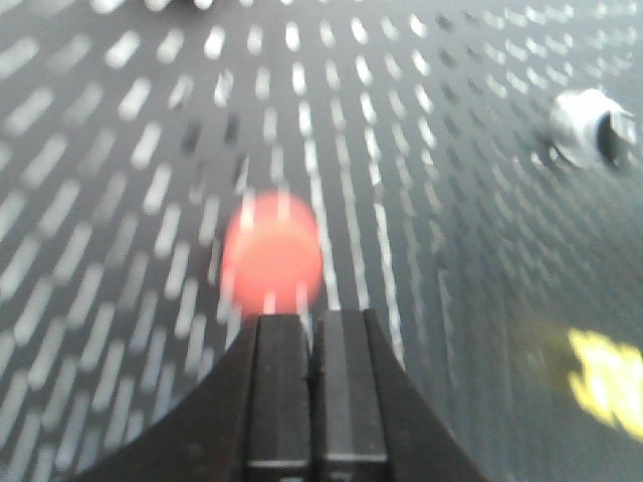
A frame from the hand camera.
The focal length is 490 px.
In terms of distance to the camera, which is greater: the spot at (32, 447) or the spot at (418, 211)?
The more distant is the spot at (418, 211).

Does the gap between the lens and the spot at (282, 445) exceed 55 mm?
yes

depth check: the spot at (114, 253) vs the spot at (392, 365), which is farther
The spot at (114, 253) is further away.

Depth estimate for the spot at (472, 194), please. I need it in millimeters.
Around 265 mm.

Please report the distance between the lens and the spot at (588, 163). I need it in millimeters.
Maybe 288 mm.

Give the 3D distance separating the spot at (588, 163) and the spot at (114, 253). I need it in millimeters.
It comes to 259 mm.

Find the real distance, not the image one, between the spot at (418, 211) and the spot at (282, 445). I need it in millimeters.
Somewhere around 188 mm.

